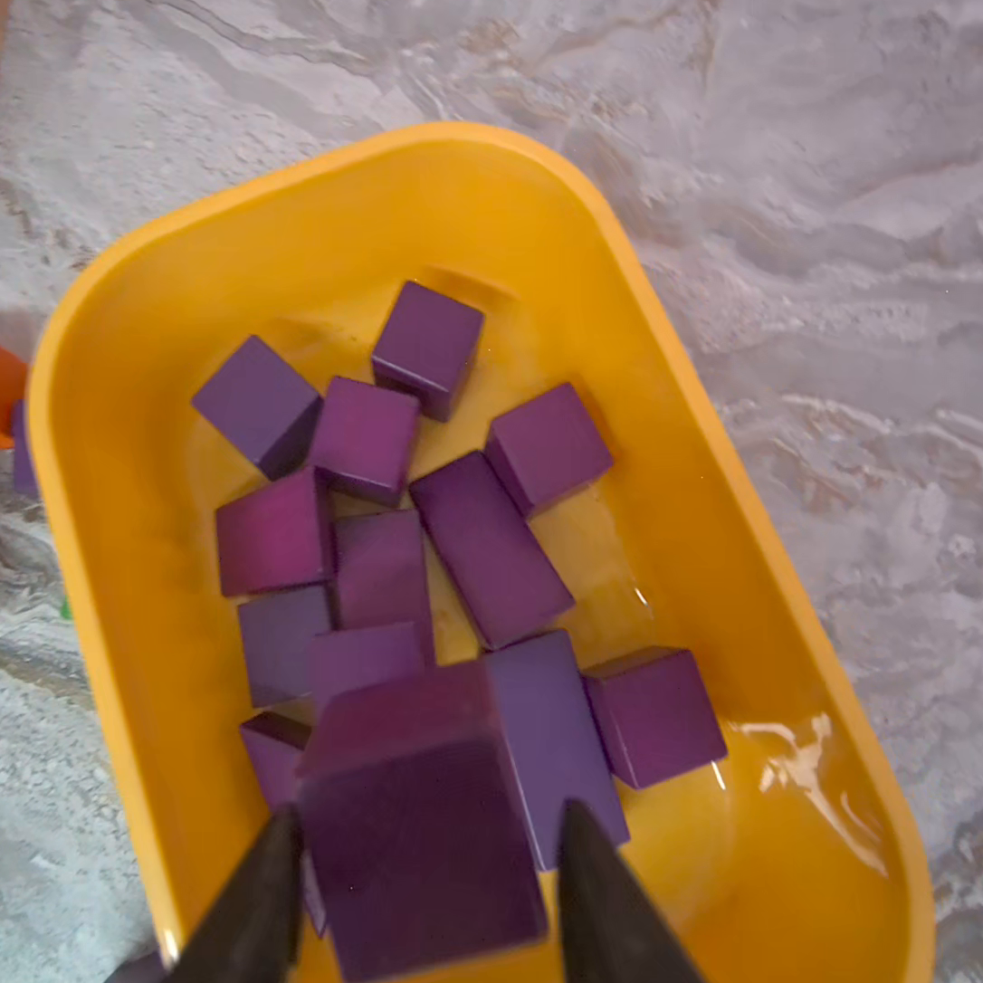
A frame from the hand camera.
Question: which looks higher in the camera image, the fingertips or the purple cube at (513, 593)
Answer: the purple cube at (513, 593)

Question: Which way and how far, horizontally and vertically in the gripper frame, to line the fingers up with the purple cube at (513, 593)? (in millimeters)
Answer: right 27, then down 22

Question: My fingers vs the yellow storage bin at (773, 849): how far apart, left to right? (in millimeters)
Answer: right 101

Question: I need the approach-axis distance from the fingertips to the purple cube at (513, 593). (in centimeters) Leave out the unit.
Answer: 9.2

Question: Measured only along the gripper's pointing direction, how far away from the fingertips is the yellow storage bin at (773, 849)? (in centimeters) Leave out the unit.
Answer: 5.3

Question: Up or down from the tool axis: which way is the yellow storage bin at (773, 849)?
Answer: down

